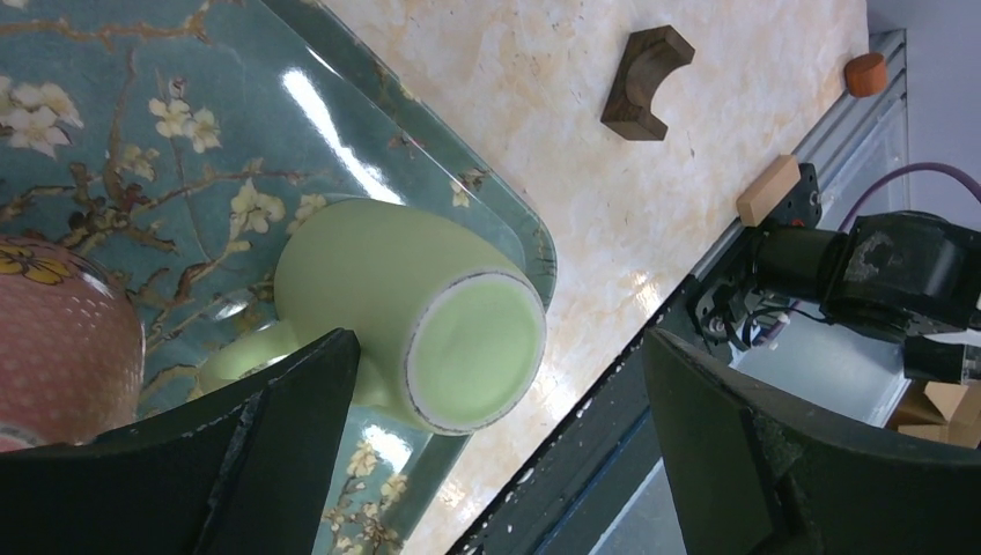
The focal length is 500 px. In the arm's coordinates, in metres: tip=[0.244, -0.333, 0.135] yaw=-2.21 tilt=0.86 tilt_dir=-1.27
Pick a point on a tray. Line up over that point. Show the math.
Tray: pixel (199, 120)
Going straight down, the gripper lands at: (480, 333)
Error right in the picture ≈ -0.063 m
Error up in the picture ≈ 0.069 m
Picture right, in the arm's axes = (cos(yaw), sin(yaw)) = (cos(-2.21), sin(-2.21)) = (-0.597, -0.803)
Picture up, in the arm's axes = (-sin(yaw), cos(yaw)) = (0.803, -0.597)
Move = error right · picture right + error up · picture up = -0.063 · (-0.597, -0.803) + 0.069 · (0.803, -0.597) = (0.093, 0.009) m
New position = tip + move = (0.244, -0.333) + (0.093, 0.009) = (0.337, -0.324) m
Length of the move = √(0.093² + 0.009²) = 0.093 m
Lined up to begin with (within 0.02 m)? 0.093 ≥ 0.02, so no
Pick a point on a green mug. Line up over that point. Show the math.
Green mug: pixel (390, 274)
Going straight down, the gripper lands at: (480, 333)
Error right in the picture ≈ -0.021 m
Error up in the picture ≈ 0.018 m
Picture right, in the arm's axes = (cos(yaw), sin(yaw)) = (cos(-2.21), sin(-2.21)) = (-0.597, -0.803)
Picture up, in the arm's axes = (-sin(yaw), cos(yaw)) = (0.803, -0.597)
Move = error right · picture right + error up · picture up = -0.021 · (-0.597, -0.803) + 0.018 · (0.803, -0.597) = (0.027, 0.006) m
New position = tip + move = (0.244, -0.333) + (0.027, 0.006) = (0.271, -0.327) m
Length of the move = √(0.027² + 0.006²) = 0.028 m
Lined up to begin with (within 0.02 m)? 0.028 ≥ 0.02, so no
